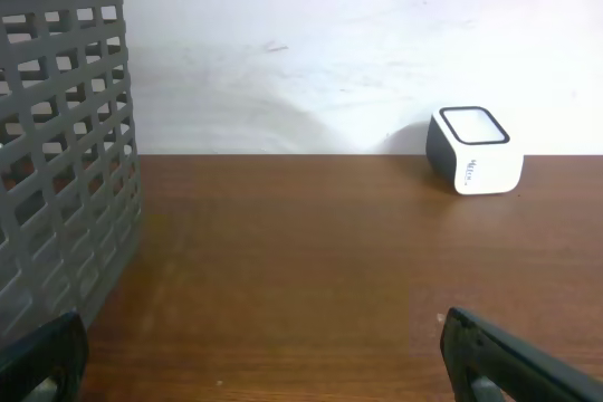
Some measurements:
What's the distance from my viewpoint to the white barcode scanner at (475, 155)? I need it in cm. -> 46.6
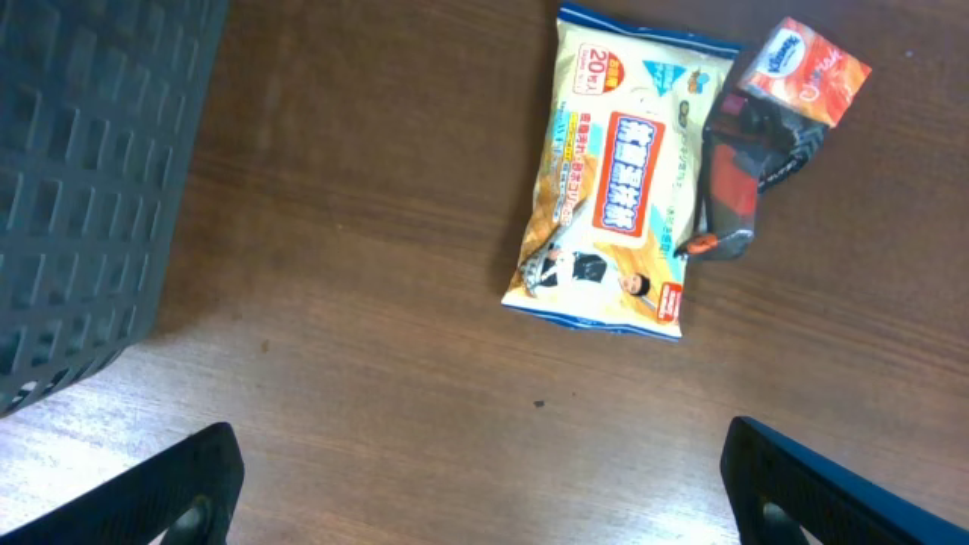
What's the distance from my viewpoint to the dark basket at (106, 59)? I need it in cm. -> 24.5
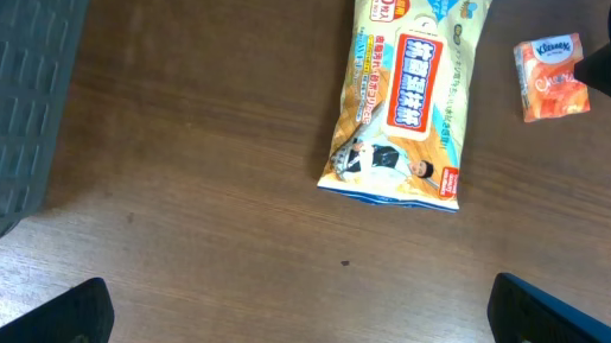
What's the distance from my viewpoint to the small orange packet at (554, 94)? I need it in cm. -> 35.8
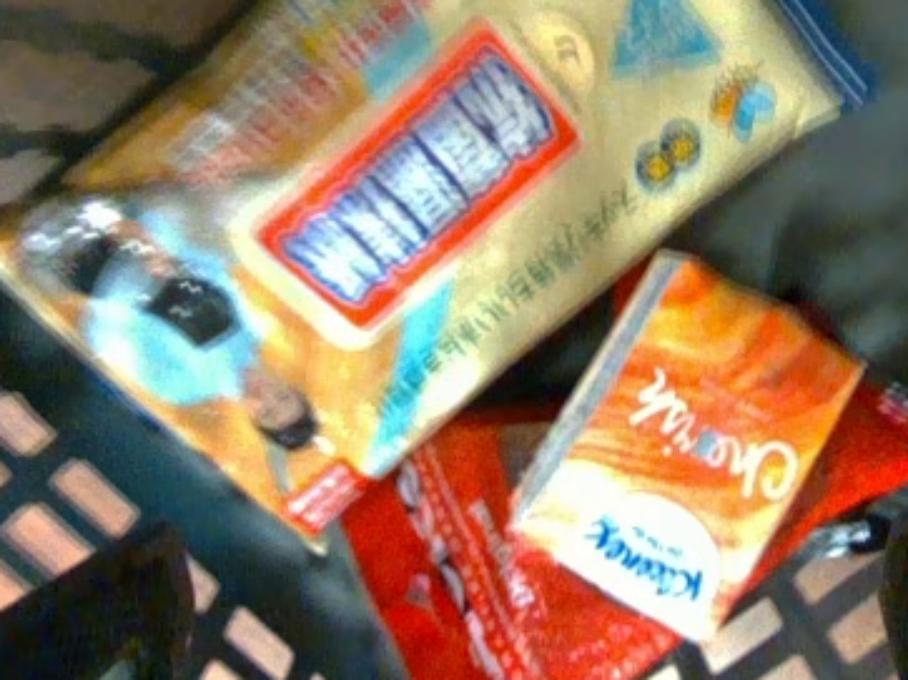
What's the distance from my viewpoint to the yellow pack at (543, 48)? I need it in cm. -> 21.5
